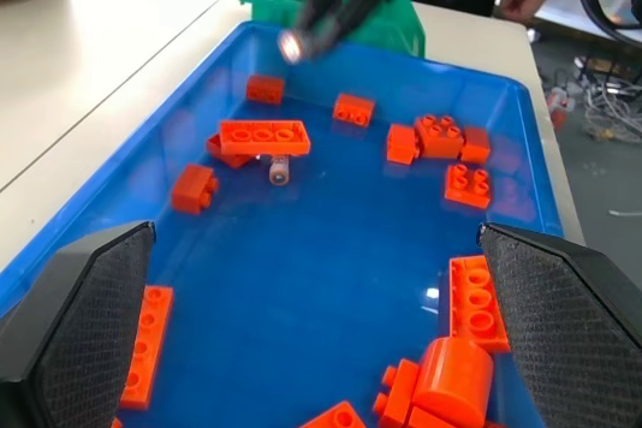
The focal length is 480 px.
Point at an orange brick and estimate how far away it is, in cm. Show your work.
Location: (158, 298)
Edges: (133, 407), (160, 286)
Apparent size = √((160 - 133)² + (407 - 286)²) = 124 px
Real size ≈ 5.7 cm
Distance = focal length × real size / apparent size = 480 × 5.7 / 124 = 22.1 cm
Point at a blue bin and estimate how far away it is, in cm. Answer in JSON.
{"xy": [307, 280], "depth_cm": 26.4}
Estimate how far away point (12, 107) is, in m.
0.367
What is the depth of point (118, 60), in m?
0.434
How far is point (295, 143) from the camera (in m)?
0.312
